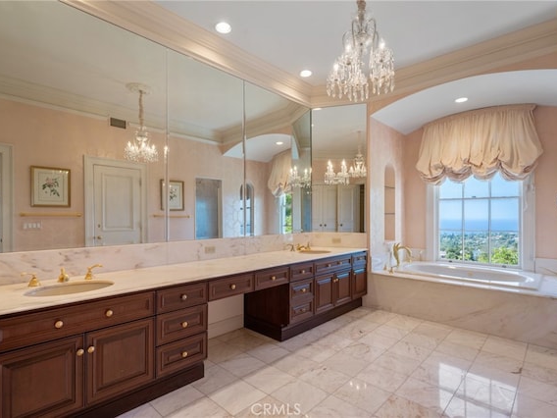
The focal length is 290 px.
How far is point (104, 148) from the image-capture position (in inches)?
85.9

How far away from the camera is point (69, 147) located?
6.63 ft

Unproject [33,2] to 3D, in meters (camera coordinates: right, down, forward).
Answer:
(-1.64, -1.38, 1.87)

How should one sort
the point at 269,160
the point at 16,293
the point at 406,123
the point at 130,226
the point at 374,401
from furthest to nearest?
the point at 406,123 → the point at 269,160 → the point at 130,226 → the point at 374,401 → the point at 16,293

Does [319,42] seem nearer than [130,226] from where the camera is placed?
No

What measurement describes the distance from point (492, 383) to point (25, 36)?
410 cm

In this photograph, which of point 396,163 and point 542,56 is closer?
point 542,56

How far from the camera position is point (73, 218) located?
2035 millimetres

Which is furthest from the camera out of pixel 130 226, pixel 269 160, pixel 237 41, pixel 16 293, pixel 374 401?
pixel 269 160

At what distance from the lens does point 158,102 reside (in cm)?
247

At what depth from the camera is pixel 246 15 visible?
2413mm

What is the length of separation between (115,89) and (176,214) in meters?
1.12

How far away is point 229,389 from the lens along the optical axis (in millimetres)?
2058

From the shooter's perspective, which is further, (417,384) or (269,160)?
(269,160)

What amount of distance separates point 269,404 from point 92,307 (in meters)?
1.27

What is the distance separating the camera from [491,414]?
6.04 feet

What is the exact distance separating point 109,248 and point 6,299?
744 millimetres

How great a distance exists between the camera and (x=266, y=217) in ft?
11.4

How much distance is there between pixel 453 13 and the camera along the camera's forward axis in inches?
97.3

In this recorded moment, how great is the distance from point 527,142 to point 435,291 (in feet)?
7.28

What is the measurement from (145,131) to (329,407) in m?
2.49

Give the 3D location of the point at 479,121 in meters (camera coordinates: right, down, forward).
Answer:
(2.75, -1.21, 4.00)

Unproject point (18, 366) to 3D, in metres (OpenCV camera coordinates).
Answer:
(-1.27, 0.77, 1.36)
